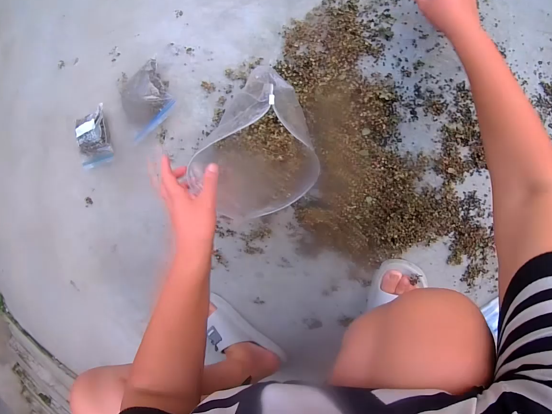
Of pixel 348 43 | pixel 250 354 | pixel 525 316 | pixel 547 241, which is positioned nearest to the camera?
pixel 525 316

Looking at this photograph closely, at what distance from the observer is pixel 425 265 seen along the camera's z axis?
20.63 inches

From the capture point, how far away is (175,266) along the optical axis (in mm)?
359

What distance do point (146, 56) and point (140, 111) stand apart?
13.7 centimetres

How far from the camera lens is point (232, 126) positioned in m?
0.435

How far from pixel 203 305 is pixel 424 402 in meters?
0.293

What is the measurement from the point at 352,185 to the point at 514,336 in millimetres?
370

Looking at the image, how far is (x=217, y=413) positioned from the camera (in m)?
0.221

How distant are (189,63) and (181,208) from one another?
0.321 meters

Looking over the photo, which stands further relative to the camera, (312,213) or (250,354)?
(250,354)

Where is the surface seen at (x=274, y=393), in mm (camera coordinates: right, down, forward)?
(-6, 161, 218)

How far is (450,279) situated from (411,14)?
522 millimetres

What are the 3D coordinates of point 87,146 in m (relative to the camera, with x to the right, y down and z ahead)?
(-0.461, -0.133, 0.595)

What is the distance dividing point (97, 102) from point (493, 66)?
81.2cm

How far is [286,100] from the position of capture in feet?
1.373

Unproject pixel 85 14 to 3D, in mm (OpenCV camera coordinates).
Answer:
(-553, -506, 557)

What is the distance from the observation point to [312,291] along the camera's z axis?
0.616m

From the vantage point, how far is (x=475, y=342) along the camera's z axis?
0.172 metres

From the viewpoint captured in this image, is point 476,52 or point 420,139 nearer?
point 476,52

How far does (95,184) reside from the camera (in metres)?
0.706

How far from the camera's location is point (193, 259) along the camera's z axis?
360 mm

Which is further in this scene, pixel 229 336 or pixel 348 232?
pixel 229 336

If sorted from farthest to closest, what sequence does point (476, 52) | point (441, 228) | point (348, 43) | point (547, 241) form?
point (441, 228)
point (348, 43)
point (476, 52)
point (547, 241)
